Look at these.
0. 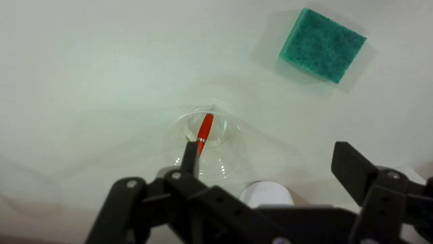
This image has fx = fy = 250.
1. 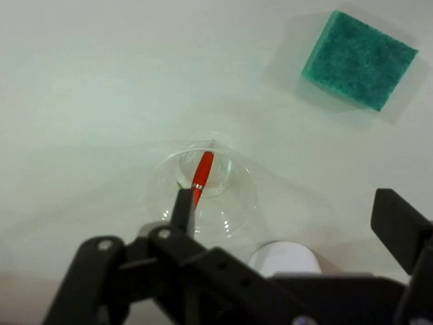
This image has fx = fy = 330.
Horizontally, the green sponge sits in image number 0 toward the right.
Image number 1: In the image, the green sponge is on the right.
